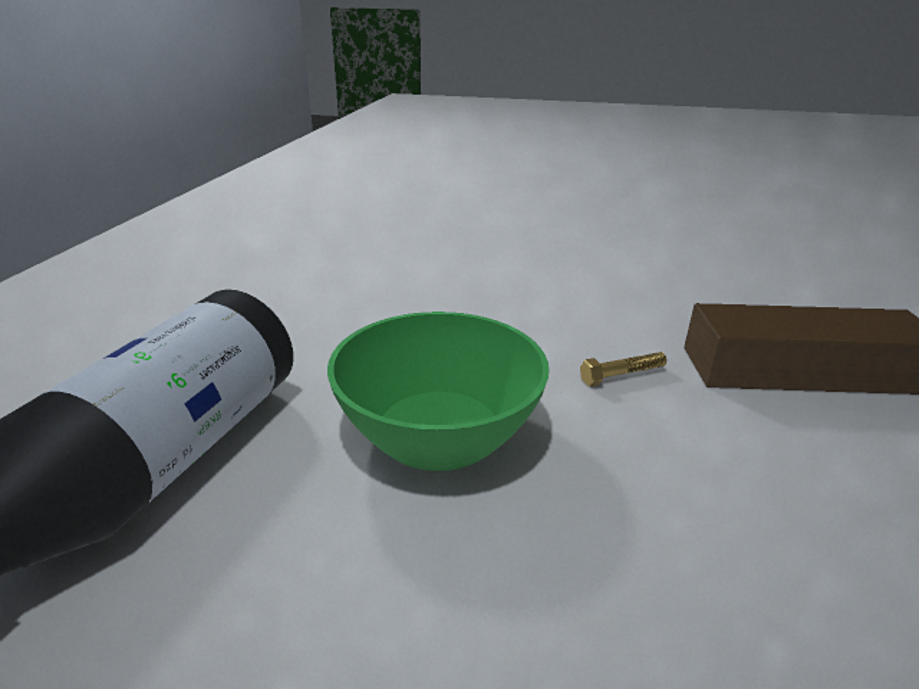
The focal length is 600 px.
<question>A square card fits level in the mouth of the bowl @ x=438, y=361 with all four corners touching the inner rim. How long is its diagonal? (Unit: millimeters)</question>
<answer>about 88 mm</answer>
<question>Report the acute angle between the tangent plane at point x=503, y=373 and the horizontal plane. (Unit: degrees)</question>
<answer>about 60 deg</answer>
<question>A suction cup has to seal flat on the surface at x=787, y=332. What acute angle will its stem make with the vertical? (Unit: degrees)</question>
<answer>about 0 deg</answer>
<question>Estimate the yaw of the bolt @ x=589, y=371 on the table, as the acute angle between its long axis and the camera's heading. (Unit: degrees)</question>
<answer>about 70 deg</answer>
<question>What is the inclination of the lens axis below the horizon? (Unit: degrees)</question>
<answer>about 30 deg</answer>
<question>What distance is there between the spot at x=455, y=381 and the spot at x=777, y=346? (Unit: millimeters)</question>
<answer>about 159 mm</answer>
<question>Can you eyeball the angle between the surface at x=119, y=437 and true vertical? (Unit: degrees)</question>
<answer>about 36 deg</answer>
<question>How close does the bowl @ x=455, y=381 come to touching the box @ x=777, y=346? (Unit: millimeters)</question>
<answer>about 94 mm</answer>
